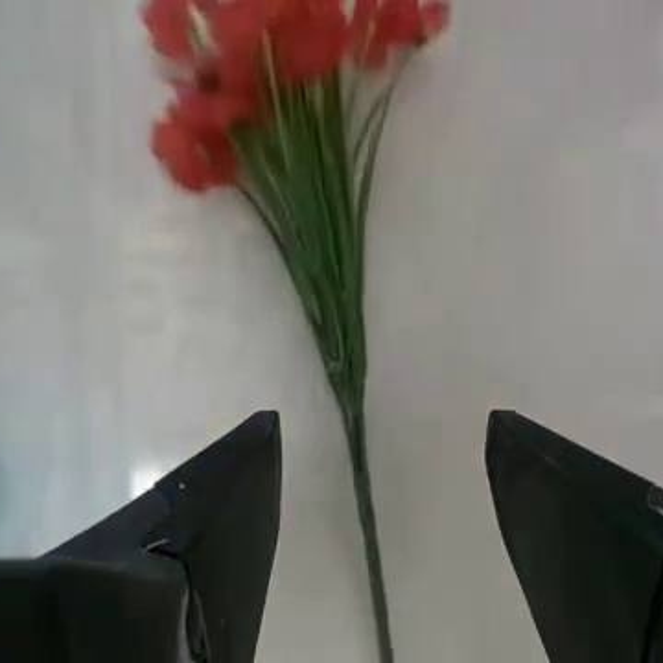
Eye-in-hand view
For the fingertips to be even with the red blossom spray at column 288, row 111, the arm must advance 0.15 m.
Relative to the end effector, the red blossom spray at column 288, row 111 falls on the left.
